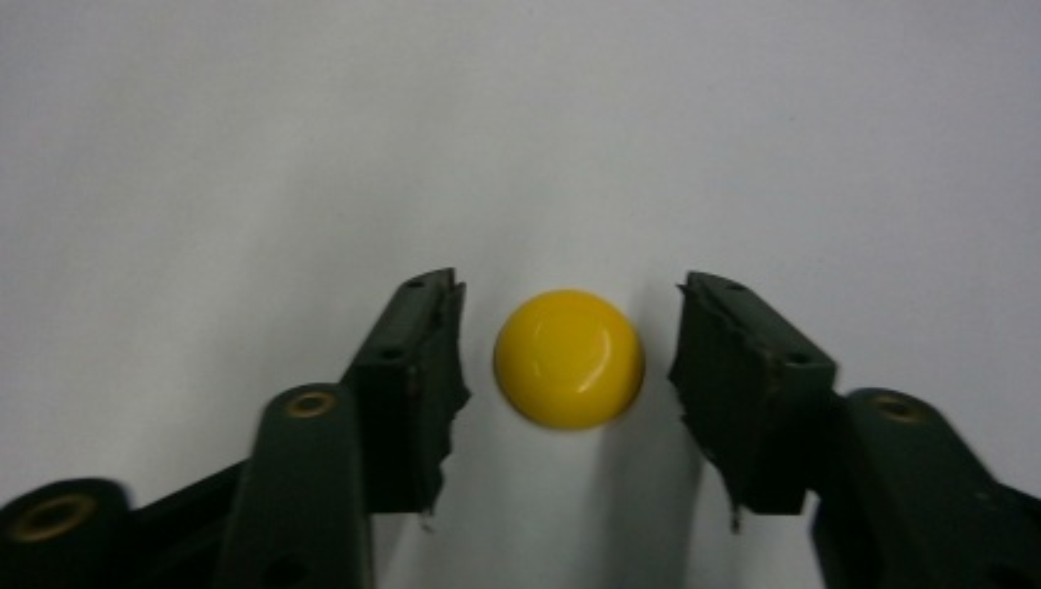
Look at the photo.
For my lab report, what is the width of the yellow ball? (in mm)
29mm

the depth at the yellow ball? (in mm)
105mm

